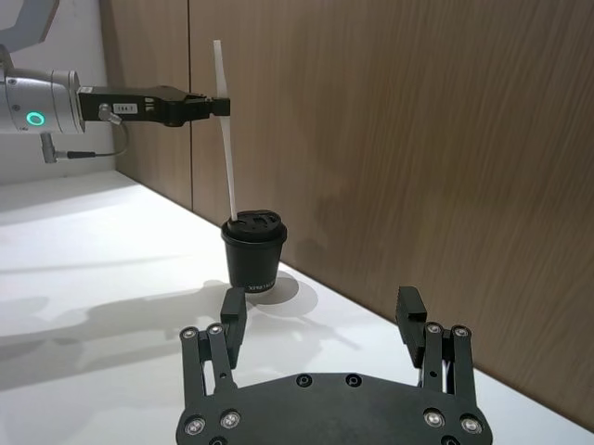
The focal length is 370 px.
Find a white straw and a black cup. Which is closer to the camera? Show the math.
White straw: pixel (227, 125), depth: about 41.2 cm
Black cup: pixel (254, 238), depth: about 46.1 cm
Comparison: 41.2 < 46.1
Answer: white straw
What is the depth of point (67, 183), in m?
0.84
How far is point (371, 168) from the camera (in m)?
0.45
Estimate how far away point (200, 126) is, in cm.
66.5
